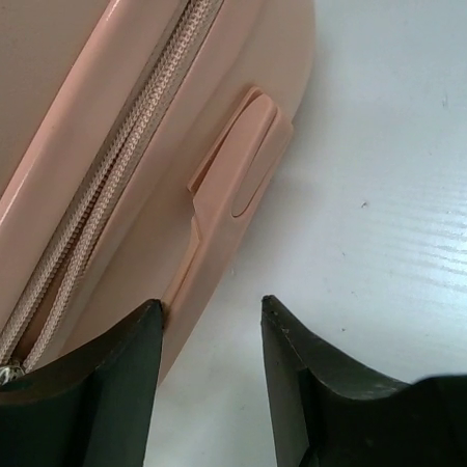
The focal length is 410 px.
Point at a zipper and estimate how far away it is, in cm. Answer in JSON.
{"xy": [61, 267], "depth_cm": 11.5}
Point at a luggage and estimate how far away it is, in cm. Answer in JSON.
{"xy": [86, 160], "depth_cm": 10.5}
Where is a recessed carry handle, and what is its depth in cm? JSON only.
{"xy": [227, 186], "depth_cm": 13.8}
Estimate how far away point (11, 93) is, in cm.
9.6
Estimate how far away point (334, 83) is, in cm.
21.6
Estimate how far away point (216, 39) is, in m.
0.114
